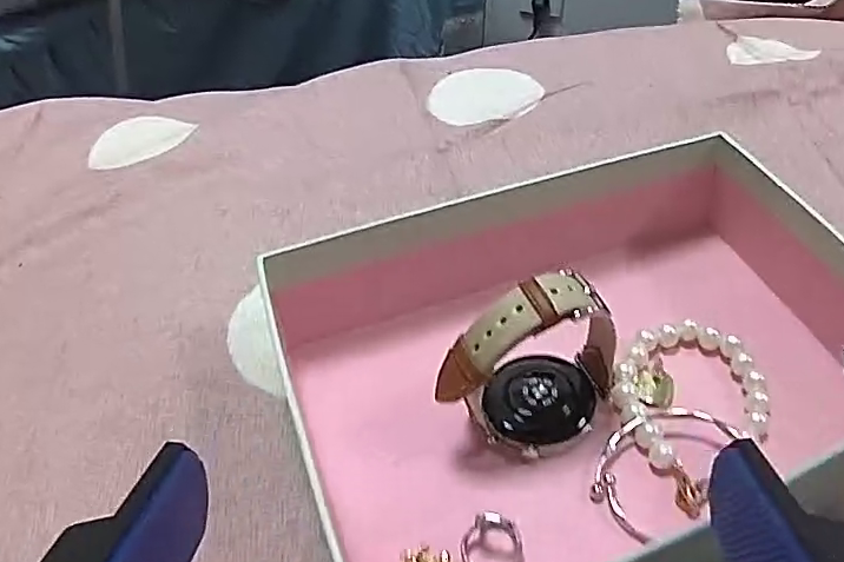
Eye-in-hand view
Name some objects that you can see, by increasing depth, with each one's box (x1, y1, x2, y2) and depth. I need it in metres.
1. silver bangle: [589, 408, 751, 544]; 0.215 m
2. wristwatch: [436, 270, 618, 458]; 0.238 m
3. pearl bracelet: [609, 320, 771, 474]; 0.250 m

